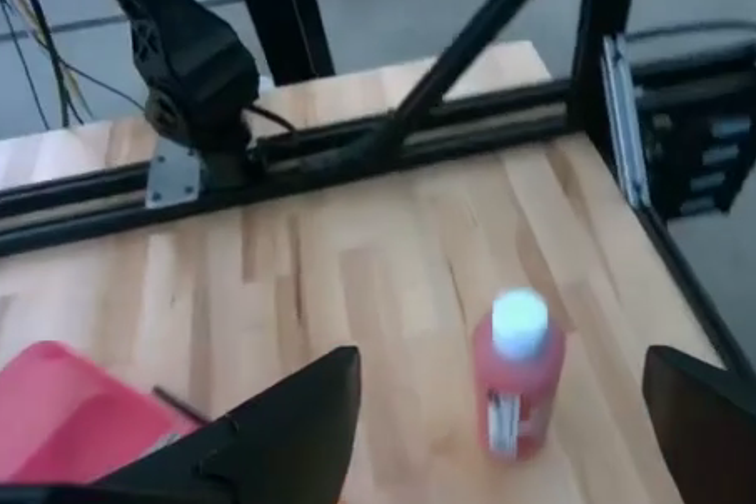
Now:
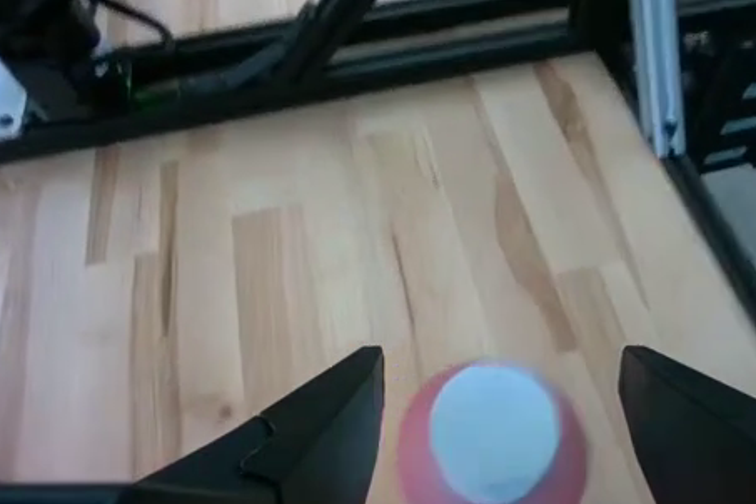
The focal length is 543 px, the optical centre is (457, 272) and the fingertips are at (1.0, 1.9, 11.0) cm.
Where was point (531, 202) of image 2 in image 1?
[542, 238]
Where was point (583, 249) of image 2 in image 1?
[578, 268]
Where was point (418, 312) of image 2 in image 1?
[467, 311]
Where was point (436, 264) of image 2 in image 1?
[478, 280]
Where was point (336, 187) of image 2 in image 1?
[407, 230]
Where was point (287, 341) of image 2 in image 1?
[381, 331]
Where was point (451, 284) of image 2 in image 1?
[488, 293]
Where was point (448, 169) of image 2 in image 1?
[483, 216]
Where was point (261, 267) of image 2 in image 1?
[360, 284]
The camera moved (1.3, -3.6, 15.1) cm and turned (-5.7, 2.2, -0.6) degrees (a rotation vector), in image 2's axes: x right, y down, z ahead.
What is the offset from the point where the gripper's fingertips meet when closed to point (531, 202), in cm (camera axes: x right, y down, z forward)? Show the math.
Same point in image 1: (542, 238)
Lens distortion: small
Corrected for the turn = (542, 238) rotated by (5.7, -2.2, 0.6) degrees = (522, 184)
Parallax in y = 184 − 202 = -18 px
Pixels from centre = 184 − 272 = -88 px
Depth = (focal length × move down − pixels from centre × move ahead) / parallax = (543 × (-3.6) − (-88) × 15.1) / (-18) = (-1954.8 − (-1328.8)) / (-18) = -626 / (-18) = 34.8 cm
Right of the camera = (x − centre x) × depth / focal length = (531 − 457) × 34.8 / 543 = 4.7 cm
Down from the camera = (y − centre y) × depth / focal length = (202 − 272) × 34.8 / 543 = -4.5 cm
Offset = (right, down, depth) − fingertips = (4.7, -4.5, 34.8) − (1.0, 1.9, 11.0) = (3.7, -6.4, 23.8) cm
If I closed now, would that point be between the fingertips? no
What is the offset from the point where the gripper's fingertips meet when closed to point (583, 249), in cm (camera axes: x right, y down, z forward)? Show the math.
Same point in image 1: (578, 268)
Lens distortion: small
Corrected for the turn = (578, 268) rotated by (5.7, -2.2, 0.6) degrees = (557, 215)
Parallax in y = 215 − 249 = -34 px
Pixels from centre = 215 − 272 = -57 px
Depth = (focal length × move down − pixels from centre × move ahead) / parallax = (543 × (-3.6) − (-57) × 15.1) / (-34) = (-1954.8 − (-860.7)) / (-34) = -1094.1 / (-34) = 32.2 cm
Right of the camera = (x − centre x) × depth / focal length = (583 − 457) × 32.2 / 543 = 7.5 cm
Down from the camera = (y − centre y) × depth / focal length = (249 − 272) × 32.2 / 543 = -1.4 cm
Offset = (right, down, depth) − fingertips = (7.5, -1.4, 32.2) − (1.0, 1.9, 11.0) = (6.5, -3.3, 21.2) cm
If I closed now, would that point be between the fingertips? no
